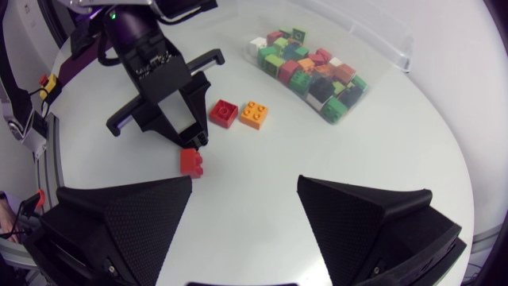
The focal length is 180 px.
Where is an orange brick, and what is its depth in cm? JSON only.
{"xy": [252, 115], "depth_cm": 26.1}
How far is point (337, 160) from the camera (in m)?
0.250
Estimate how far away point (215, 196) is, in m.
0.223
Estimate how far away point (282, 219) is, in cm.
21.0
